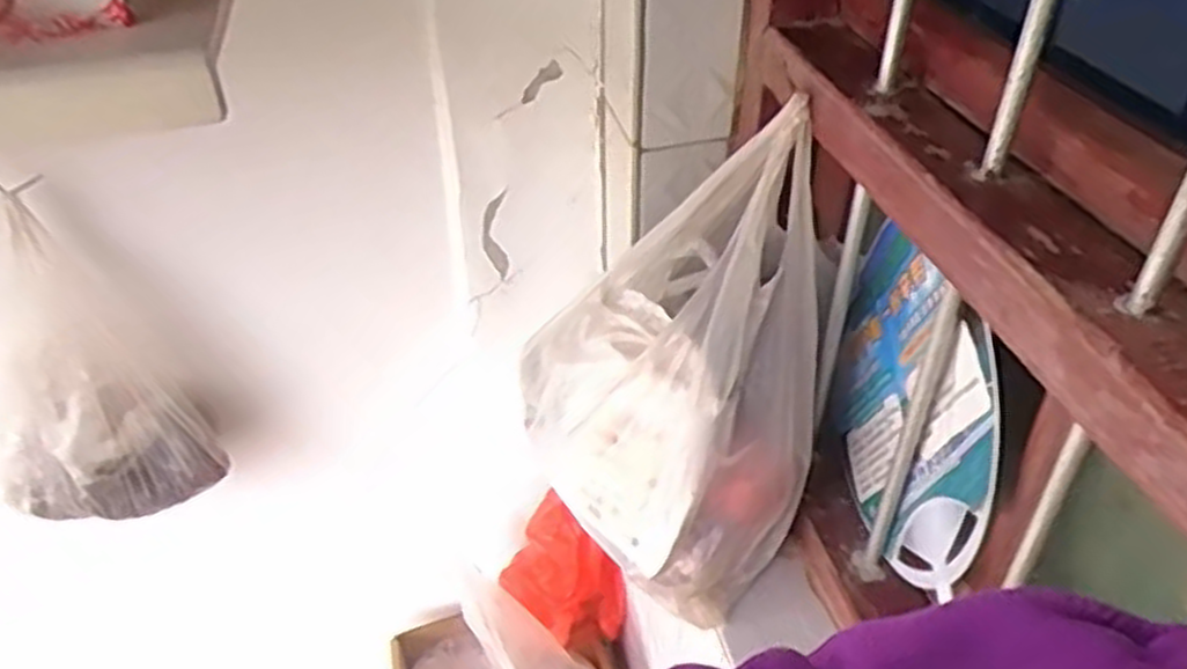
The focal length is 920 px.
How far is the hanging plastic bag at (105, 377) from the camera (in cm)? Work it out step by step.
Edges: (15, 188), (17, 510)
True span ≈ 30.4 cm
Span in the image = √((17 − 15)² + (510 − 188)²) = 322 px
Depth = focal length × true span ÷ span in the image = 920 × 30.4 ÷ 322 = 86.9 cm
